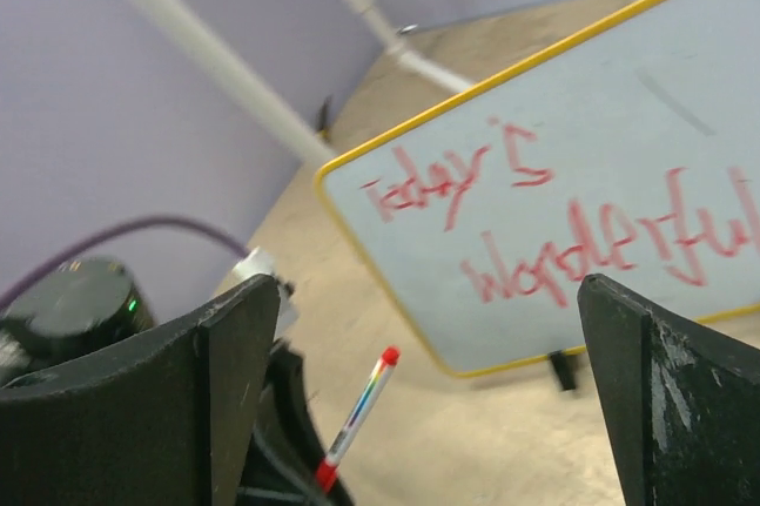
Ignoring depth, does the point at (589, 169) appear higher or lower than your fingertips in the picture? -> The point at (589, 169) is higher in the picture.
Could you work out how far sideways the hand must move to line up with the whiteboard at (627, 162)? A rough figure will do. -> That's 12 centimetres right.
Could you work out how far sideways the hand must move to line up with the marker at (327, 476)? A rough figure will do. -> That's 7 centimetres left.
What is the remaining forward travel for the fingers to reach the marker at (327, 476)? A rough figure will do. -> 3 centimetres.
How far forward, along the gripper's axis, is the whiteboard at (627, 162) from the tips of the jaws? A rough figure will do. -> Around 15 centimetres to go.
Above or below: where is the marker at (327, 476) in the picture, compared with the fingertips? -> In the picture, the marker at (327, 476) is below the fingertips.
